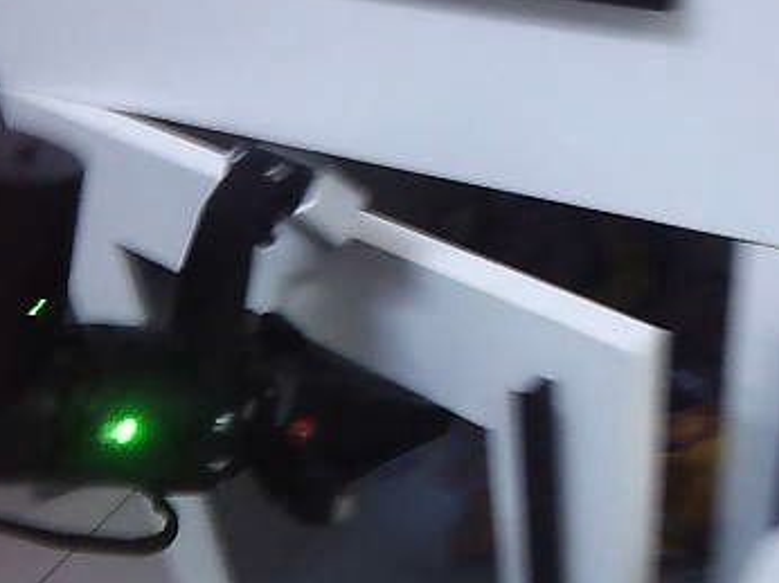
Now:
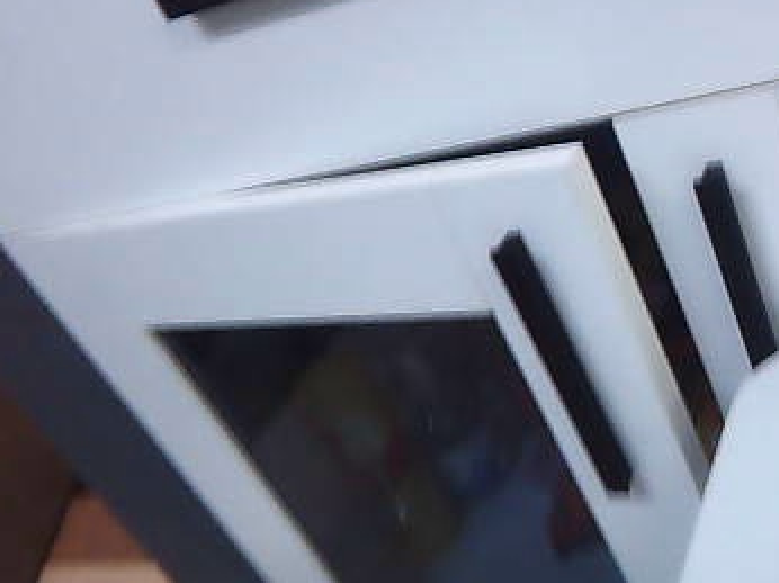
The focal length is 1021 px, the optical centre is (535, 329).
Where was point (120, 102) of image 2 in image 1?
[206, 11]
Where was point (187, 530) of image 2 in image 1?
hidden
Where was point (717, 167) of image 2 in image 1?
out of view
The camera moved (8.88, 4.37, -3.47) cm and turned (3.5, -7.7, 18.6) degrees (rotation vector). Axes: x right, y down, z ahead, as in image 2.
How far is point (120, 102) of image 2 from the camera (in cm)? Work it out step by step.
Match in image 1: (206, 11)
Lens distortion: small
Corrected for the turn = (206, 11) rotated by (-3.5, 7.7, -18.6) degrees = (284, 181)
Disparity in x = 284 − 120 = 164 px
Pixels from centre = 284 − 535 = -251 px
Depth = (focal length × move right − pixels from centre × move ahead) / disparity = (1021 × 8.88 − (-251) × (-3.47)) / 164 = (9066.48 − 870.97) / 164 = 8195.51 / 164 = 50.0 cm
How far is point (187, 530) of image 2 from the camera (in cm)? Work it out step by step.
Match in image 1: hidden, so can't triangulate
Depth ≈ 144.8 cm
